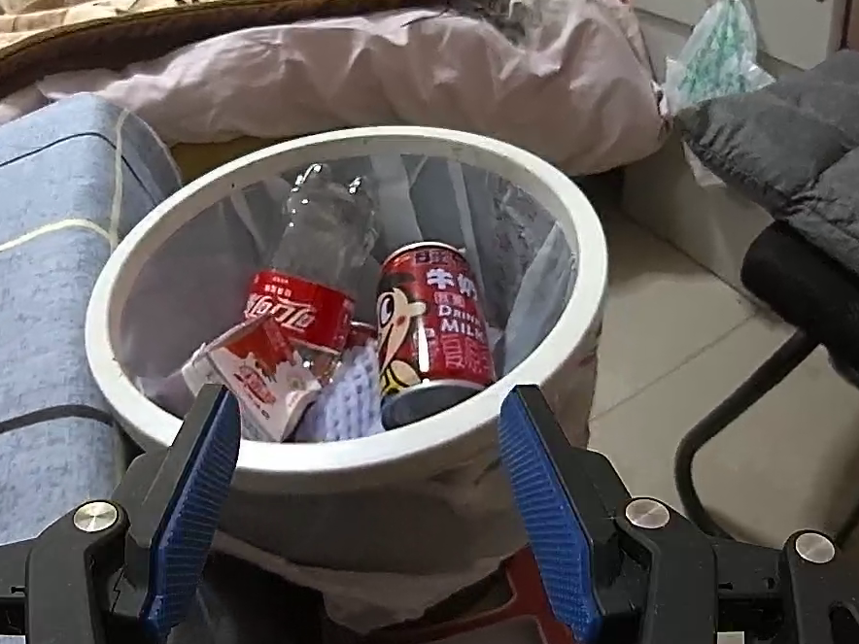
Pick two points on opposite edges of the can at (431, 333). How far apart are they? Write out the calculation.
Real size ~ 4.8 cm
Opposite edges: (378, 336), (486, 331)
Size in pixels = sqrt((486 - 378)**2 + (336 - 331)**2) = 108 px
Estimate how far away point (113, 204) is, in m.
0.390
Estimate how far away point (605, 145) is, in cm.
87.2
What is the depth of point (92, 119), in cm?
48.6
